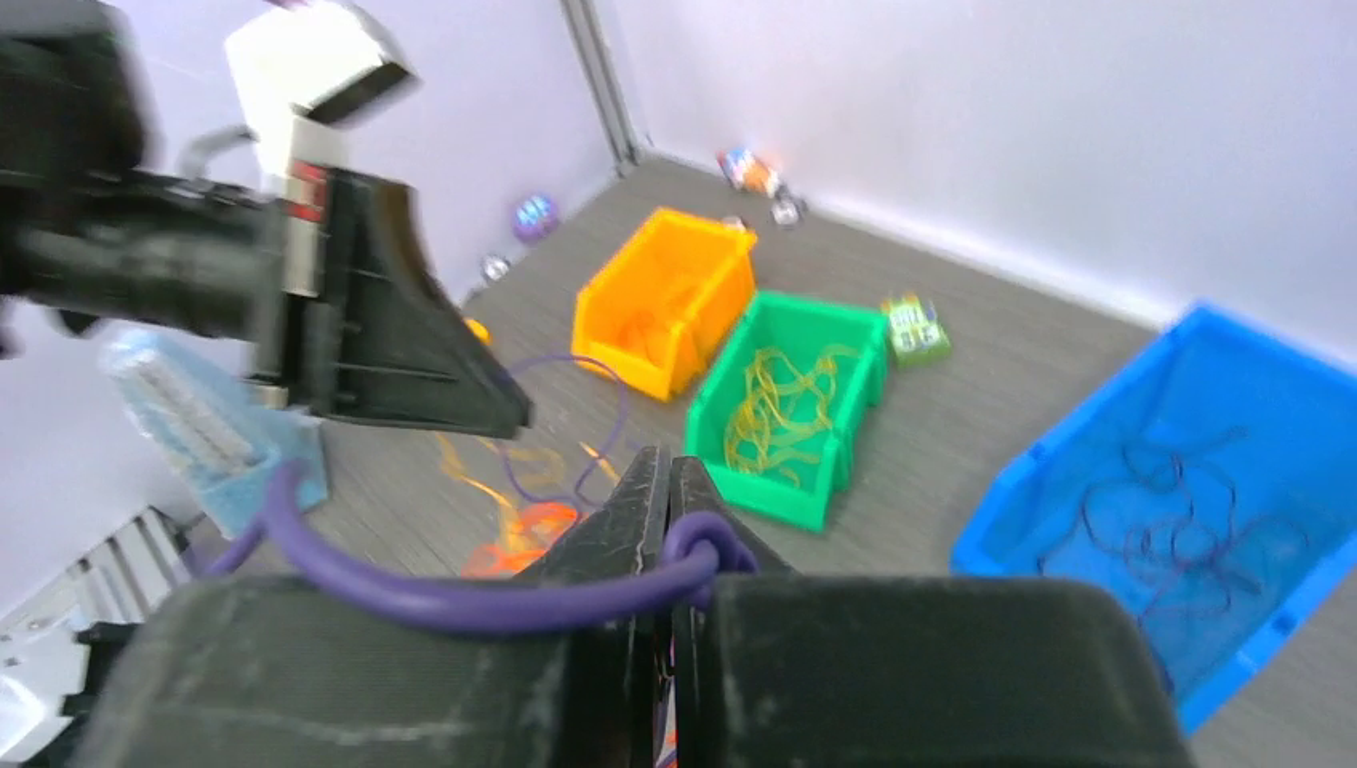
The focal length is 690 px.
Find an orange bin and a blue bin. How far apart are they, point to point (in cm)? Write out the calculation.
Orange bin: at (666, 296), depth ≈ 75.0 cm
Blue bin: at (1175, 500), depth ≈ 49.3 cm
Gap across the image ≈ 41.2 cm
Depth gap = 75.0 - 49.3 = 25.7 cm
Straight-line distance = √(gap across the image² + depth gap²) = √(41.2² + 25.7²) = 48.6 cm
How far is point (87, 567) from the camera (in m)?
0.702
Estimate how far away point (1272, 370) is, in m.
0.437
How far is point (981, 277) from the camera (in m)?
0.671
